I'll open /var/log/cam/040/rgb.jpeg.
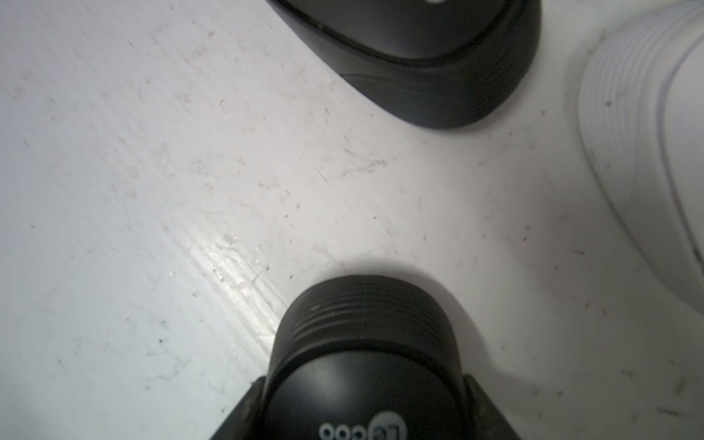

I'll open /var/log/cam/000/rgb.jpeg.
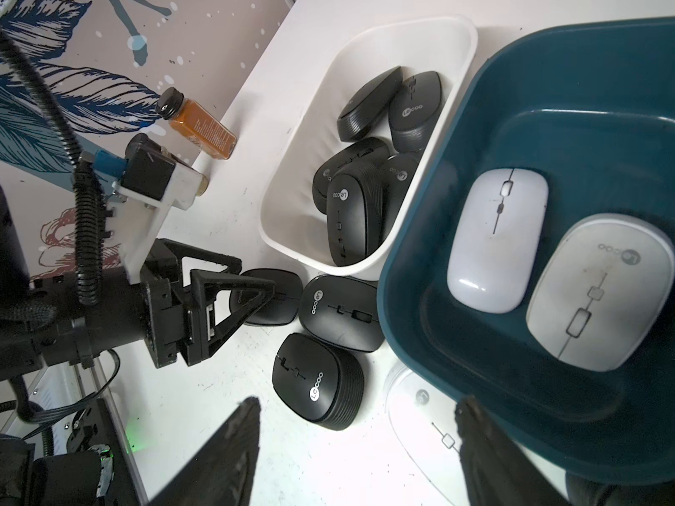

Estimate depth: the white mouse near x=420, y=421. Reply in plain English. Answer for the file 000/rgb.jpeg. The camera is 0.187 m from the white mouse near x=420, y=421.
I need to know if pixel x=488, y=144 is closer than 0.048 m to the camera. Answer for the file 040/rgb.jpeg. Nope.
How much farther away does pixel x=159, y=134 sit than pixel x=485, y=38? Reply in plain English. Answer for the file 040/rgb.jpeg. Roughly 0.035 m.
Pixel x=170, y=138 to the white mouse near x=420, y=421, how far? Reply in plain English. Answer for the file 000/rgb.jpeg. It comes to 0.618 m.
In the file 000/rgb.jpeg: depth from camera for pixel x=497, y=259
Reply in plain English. About 0.197 m.
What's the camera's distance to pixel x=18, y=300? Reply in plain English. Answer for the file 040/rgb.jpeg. Approximately 0.109 m.
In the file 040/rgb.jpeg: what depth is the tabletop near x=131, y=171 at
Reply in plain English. About 0.110 m from the camera.
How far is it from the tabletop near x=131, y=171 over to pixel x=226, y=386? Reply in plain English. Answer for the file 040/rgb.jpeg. 0.080 m or so.
